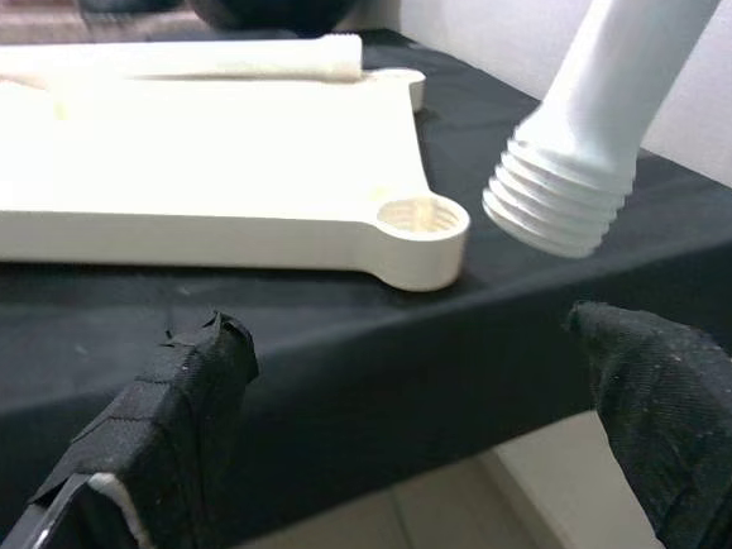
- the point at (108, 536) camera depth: 60 mm
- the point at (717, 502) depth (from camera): 63 mm
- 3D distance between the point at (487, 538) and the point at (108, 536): 900 mm
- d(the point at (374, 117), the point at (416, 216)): 225 mm
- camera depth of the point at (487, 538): 832 mm
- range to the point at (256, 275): 297 mm
